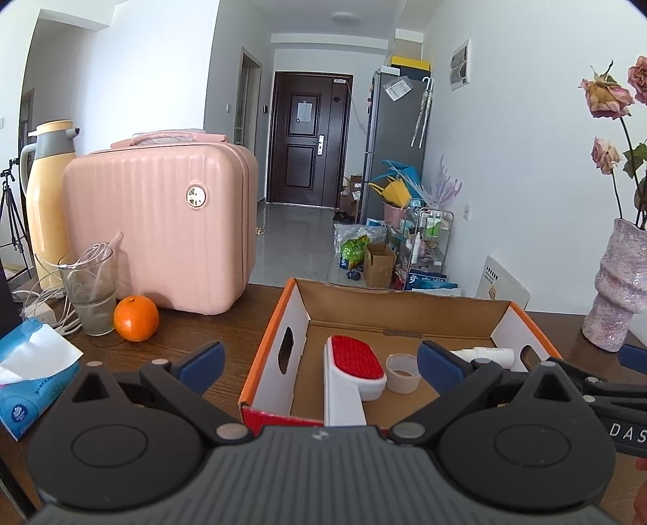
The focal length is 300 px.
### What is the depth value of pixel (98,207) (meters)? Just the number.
0.330

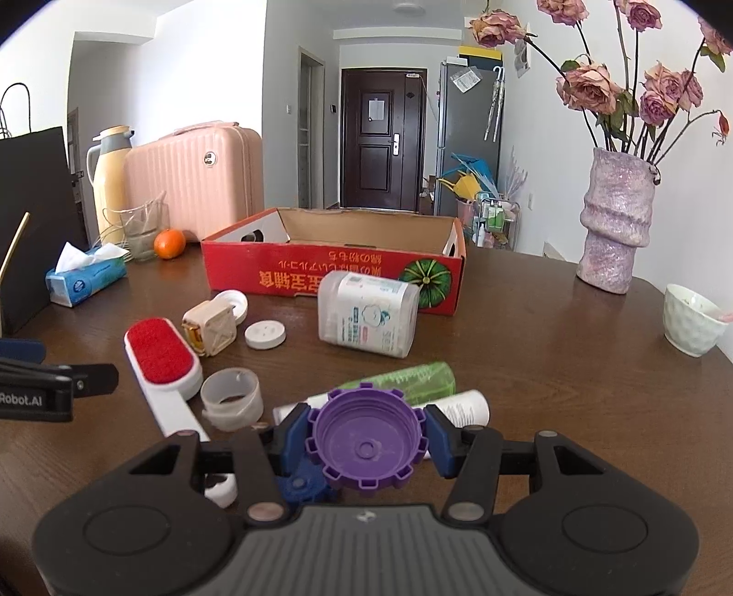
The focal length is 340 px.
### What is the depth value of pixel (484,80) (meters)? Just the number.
2.201

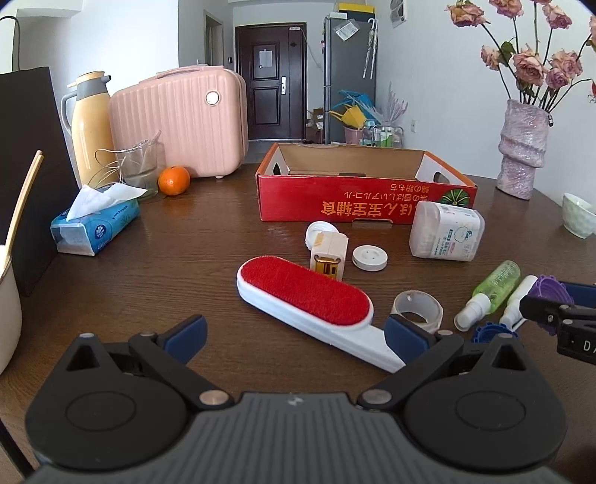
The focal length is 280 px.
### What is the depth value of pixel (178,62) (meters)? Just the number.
2.073

